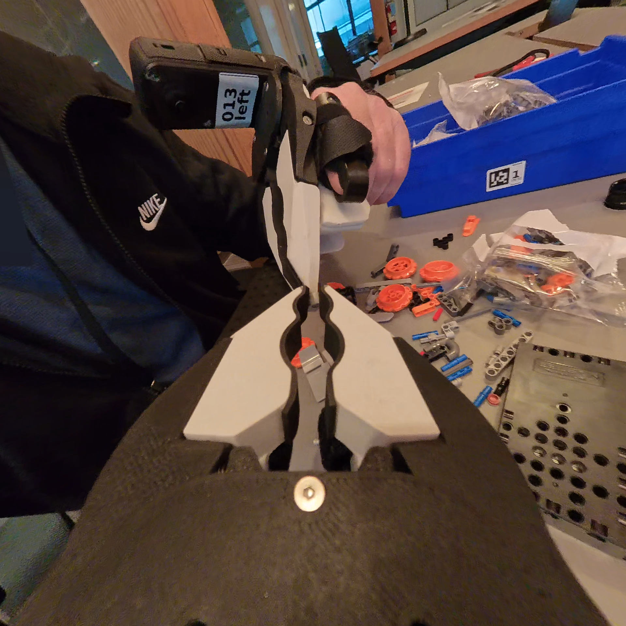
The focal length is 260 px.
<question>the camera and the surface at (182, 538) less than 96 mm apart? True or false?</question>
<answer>true</answer>
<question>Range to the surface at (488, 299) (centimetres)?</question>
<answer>around 26 cm</answer>
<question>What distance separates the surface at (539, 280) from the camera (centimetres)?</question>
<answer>around 23 cm</answer>
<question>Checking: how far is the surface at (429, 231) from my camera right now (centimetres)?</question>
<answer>around 38 cm</answer>
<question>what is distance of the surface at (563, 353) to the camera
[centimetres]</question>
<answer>around 18 cm</answer>
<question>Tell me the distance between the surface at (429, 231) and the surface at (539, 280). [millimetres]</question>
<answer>around 177 mm</answer>
